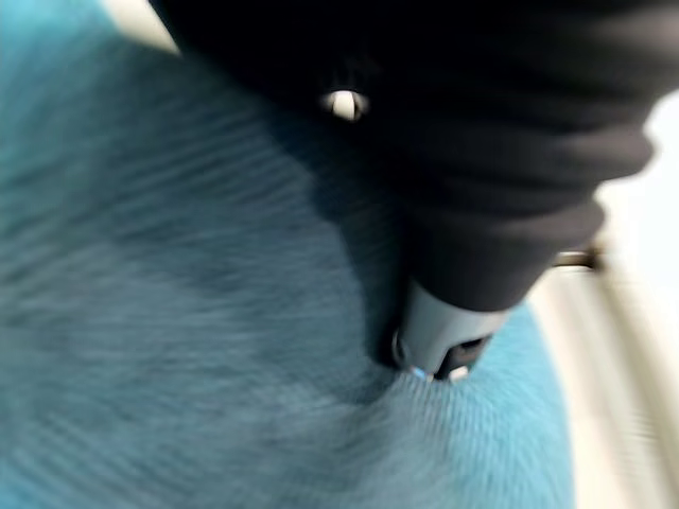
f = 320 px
Identify whichever of the point at column 434, row 206 and the point at column 595, row 47 lies farther from the camera. -> point at column 434, row 206
In this picture, how far from the camera is the point at column 75, row 389, in millimeters? Number only. -> 82
Estimate how far from the lens the point at column 562, row 64 is. I need it in millimeters. Number only. -> 51
How far does the point at column 101, row 288 lie from the point of view of this shot, in millimeters? Number only. -> 89
